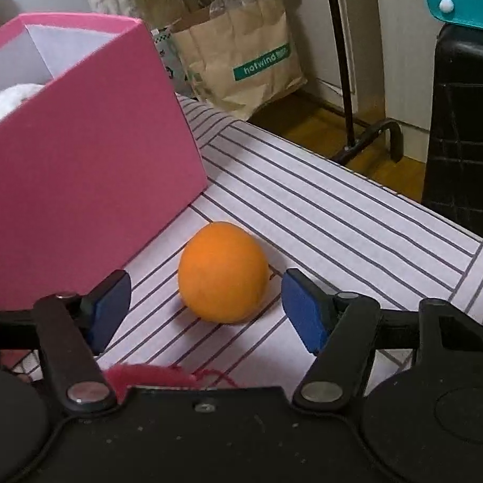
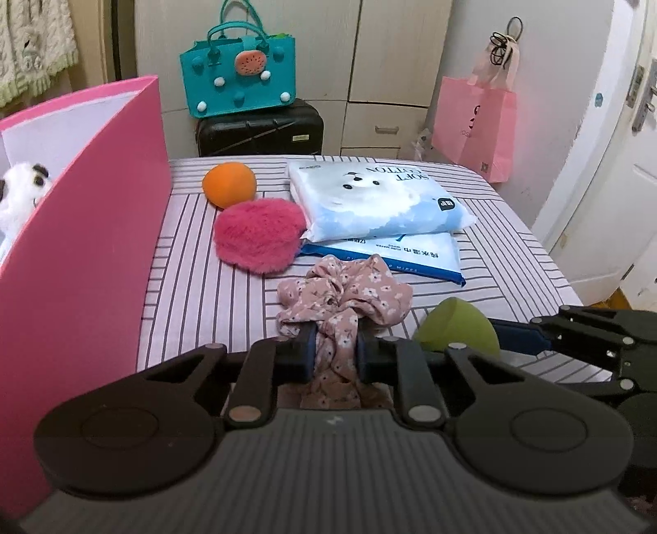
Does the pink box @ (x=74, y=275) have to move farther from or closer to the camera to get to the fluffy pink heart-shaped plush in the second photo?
farther
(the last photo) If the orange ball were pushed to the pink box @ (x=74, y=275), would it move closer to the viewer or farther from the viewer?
closer
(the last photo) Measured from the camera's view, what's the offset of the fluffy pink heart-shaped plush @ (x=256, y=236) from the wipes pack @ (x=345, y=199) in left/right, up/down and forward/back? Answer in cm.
left: 5.6, down: 2.9, back: 3.7
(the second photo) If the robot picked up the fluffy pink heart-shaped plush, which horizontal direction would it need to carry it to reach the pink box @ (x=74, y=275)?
left
